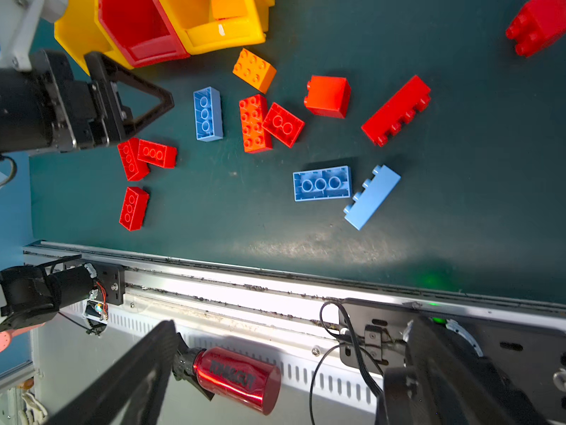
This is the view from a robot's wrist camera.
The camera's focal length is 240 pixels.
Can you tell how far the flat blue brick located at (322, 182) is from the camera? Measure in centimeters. 26.8 centimeters
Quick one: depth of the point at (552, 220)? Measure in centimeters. 20.4 centimeters
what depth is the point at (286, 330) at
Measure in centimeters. 31.7 centimeters
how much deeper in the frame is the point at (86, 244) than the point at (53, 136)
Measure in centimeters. 31.7 centimeters
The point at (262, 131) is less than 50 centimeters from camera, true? yep
